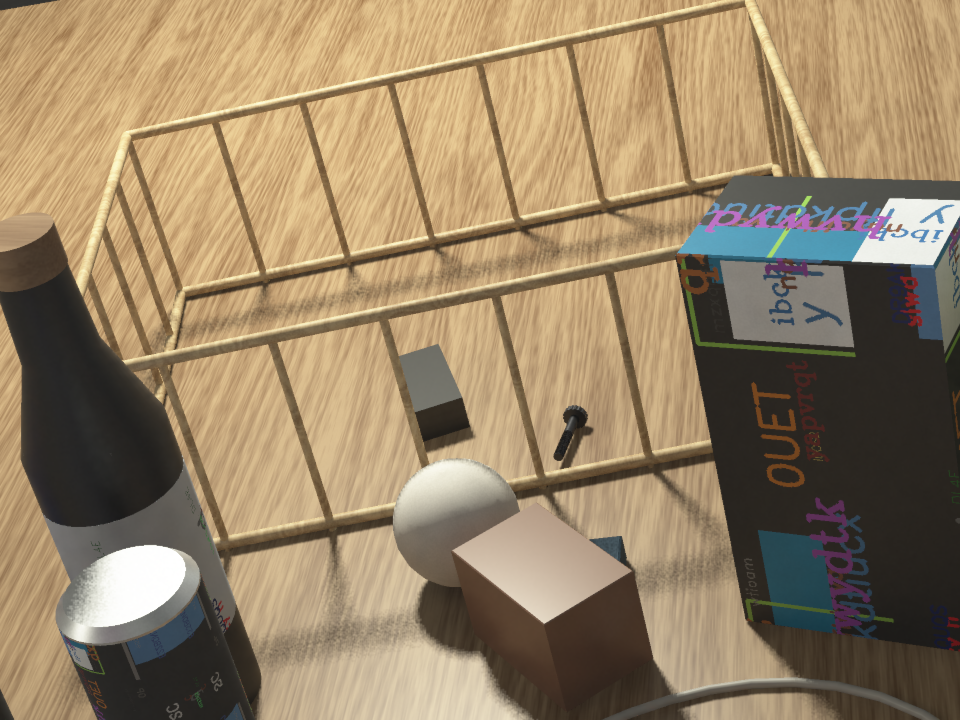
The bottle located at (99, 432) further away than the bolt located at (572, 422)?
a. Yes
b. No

b. No

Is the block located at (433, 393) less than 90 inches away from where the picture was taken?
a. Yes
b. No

a. Yes

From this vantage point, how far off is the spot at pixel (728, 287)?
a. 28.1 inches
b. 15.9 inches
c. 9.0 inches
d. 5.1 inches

a. 28.1 inches

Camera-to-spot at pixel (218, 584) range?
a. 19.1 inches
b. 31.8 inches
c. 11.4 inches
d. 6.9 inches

b. 31.8 inches

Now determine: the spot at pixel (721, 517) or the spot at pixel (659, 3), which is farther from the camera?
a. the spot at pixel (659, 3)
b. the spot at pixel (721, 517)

a. the spot at pixel (659, 3)

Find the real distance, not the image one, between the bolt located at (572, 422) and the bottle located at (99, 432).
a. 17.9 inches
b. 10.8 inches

b. 10.8 inches

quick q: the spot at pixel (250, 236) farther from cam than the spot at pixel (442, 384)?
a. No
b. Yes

b. Yes

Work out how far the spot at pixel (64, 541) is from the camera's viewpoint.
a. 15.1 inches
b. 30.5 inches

b. 30.5 inches

